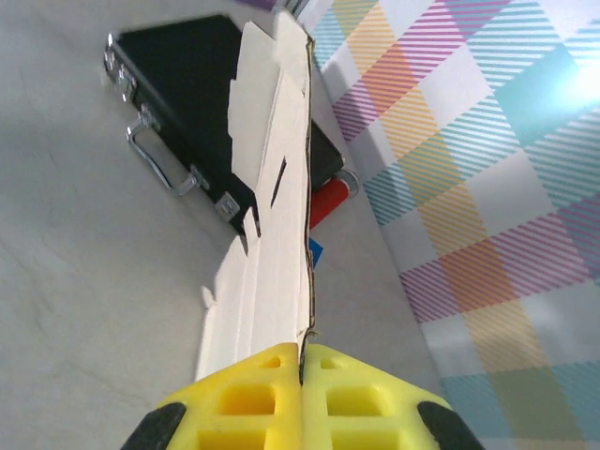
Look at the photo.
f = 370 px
Determine whether pixel x=360, y=41 or pixel x=543, y=43 is closer to the camera.
Pixel x=543, y=43 is nearer.
Which one is deeper in the image, pixel x=412, y=312 or pixel x=563, y=152?
Pixel x=412, y=312, by depth.
Checking: how far is pixel x=553, y=191 from my camera right now?
Depth: 17.4 inches.
How much distance separates the camera from pixel x=94, y=142?
Estimated at 17.0 inches.
What's the range from the camera to pixel x=547, y=38?
Depth: 17.1 inches.
Work out how far pixel x=412, y=312 is from pixel x=543, y=43.
Around 16.3 inches, point to point.
Pixel x=94, y=142 and pixel x=553, y=191: distance?
It comes to 21.8 inches.
